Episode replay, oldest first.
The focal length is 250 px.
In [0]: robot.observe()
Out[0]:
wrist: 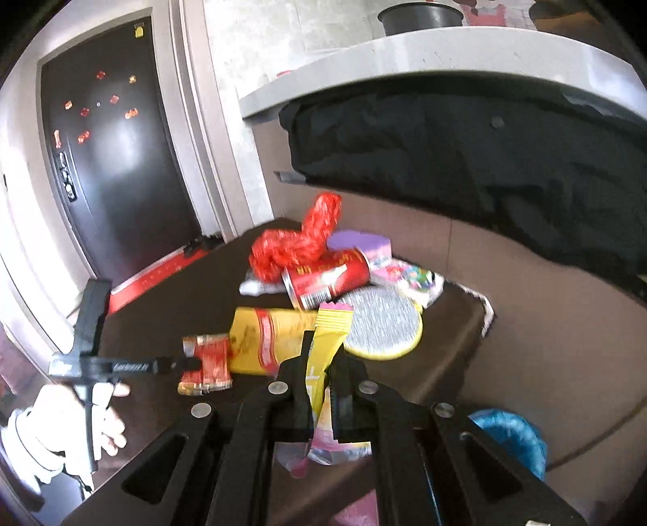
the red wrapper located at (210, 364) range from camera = 10.0 in
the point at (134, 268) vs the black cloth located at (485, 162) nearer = the black cloth located at (485, 162)
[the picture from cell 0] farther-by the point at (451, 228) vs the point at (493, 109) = 5.3 in
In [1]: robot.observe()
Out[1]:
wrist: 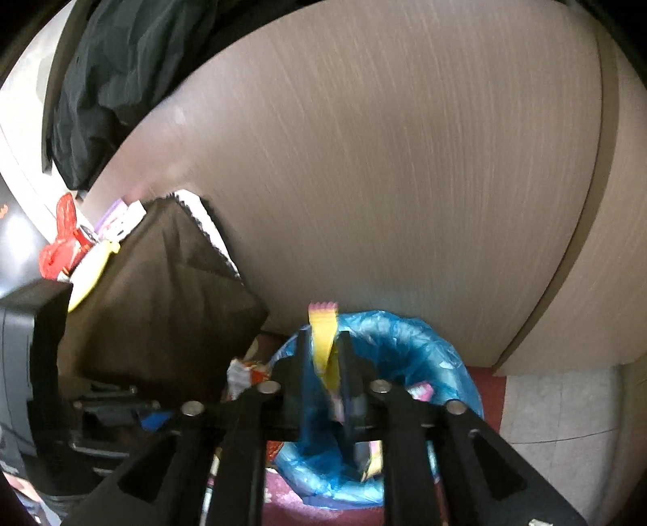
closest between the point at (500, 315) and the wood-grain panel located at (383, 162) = the wood-grain panel located at (383, 162)
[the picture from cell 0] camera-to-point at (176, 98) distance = 48.6 in
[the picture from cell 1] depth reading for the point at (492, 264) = 6.7 in
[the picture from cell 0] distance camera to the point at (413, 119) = 9.4 in
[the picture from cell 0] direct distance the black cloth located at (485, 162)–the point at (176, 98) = 78.2 in
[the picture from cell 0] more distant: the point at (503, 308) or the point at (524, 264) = the point at (503, 308)
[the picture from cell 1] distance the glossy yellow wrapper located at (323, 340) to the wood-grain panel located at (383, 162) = 4.4 in
